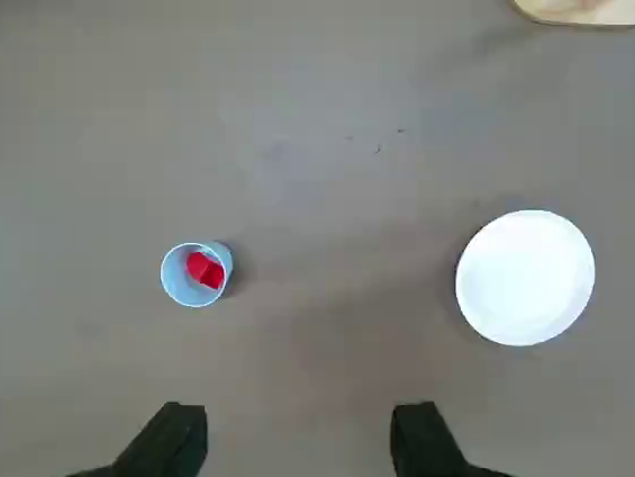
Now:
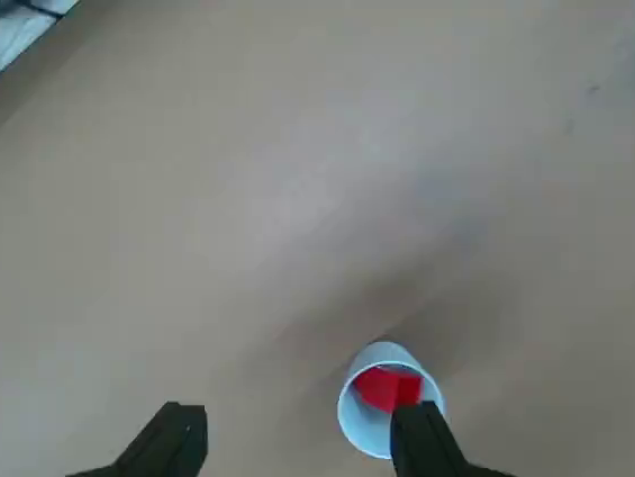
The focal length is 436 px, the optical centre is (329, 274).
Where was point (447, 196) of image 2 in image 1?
[290, 162]
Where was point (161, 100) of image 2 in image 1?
[120, 23]
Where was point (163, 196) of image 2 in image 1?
[101, 90]
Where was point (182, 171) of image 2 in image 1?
[120, 78]
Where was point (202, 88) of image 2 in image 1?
[151, 27]
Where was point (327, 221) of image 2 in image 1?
[207, 149]
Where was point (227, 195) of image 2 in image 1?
[146, 106]
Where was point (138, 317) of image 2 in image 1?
[58, 167]
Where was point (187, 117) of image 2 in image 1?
[134, 42]
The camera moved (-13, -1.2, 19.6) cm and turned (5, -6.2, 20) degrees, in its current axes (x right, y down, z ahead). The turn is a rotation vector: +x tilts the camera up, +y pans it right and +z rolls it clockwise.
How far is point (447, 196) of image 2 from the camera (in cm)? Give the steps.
Same point in image 1: (290, 162)
Lens distortion: small
Without the rotation = (290, 162) rotated by (-5, 6.2, -20) degrees = (308, 213)
Shift in x = 308 - 447 = -139 px
Pixels from centre = 308 - 329 = -21 px
Depth = (focal length * move right - pixels from centre * move ahead) / shift = (436 * (-13) - (-21) * 19.6) / (-139) = (-5668 - (-411.6)) / (-139) = -5256.4 / (-139) = 37.8 cm
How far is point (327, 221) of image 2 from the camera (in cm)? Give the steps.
Same point in image 1: (207, 149)
Lens distortion: small
Without the rotation = (207, 149) rotated by (-5, 6.2, -20) degrees = (230, 230)
Shift in x = 230 - 327 = -97 px
Pixels from centre = 230 - 329 = -99 px
Depth = (focal length * move right - pixels from centre * move ahead) / shift = (436 * (-13) - (-99) * 19.6) / (-97) = (-5668 - (-1940.4)) / (-97) = -3727.6 / (-97) = 38.4 cm
